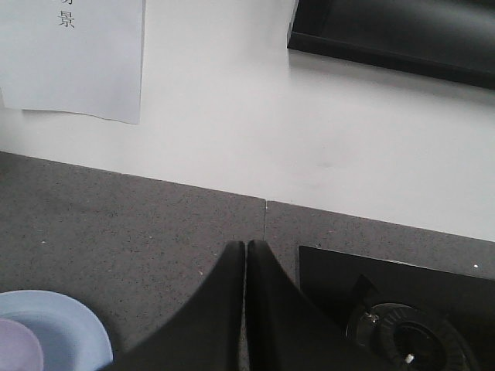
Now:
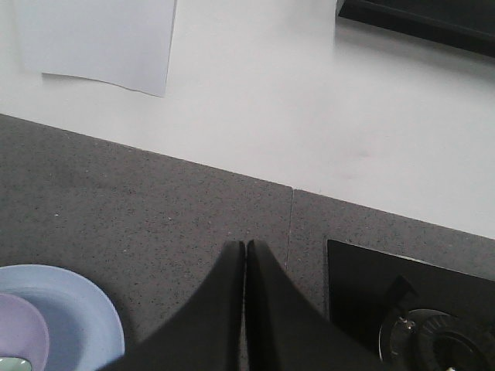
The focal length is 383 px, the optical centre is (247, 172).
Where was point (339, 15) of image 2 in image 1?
[288, 46]
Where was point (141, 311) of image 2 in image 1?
[128, 325]
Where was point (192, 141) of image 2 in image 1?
[168, 162]
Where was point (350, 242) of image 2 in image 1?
[320, 246]
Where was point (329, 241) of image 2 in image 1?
[300, 247]
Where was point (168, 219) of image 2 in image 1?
[149, 237]
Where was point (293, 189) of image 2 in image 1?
[266, 201]
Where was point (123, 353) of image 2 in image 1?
[113, 362]
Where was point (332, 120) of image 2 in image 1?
[295, 136]
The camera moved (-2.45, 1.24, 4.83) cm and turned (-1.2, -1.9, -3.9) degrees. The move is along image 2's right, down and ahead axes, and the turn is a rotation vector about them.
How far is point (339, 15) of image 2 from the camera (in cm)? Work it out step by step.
Match in image 1: (288, 46)
Lens distortion: small
With the camera's turn undone = (288, 46) rotated by (1.2, 1.9, 3.9) degrees = (310, 40)
Parallax in x = 310 - 339 = -29 px
Pixels from centre = 310 - 247 = 63 px
Depth = (focal length * move right - pixels from centre * move ahead) / parallax = (383 * (-2.45) - 63 * 4.83) / (-29) = (-938.35 - 304.29) / (-29) = -1242.64 / (-29) = 42.8 cm
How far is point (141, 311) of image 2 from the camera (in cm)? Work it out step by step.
Match in image 1: (128, 325)
Lens distortion: small
With the camera's turn undone = (128, 325) rotated by (1.2, 1.9, 3.9) degrees = (133, 306)
Parallax in x = 133 - 141 = -8 px, too small to triangulate
Depth by eye: about 44.3 cm
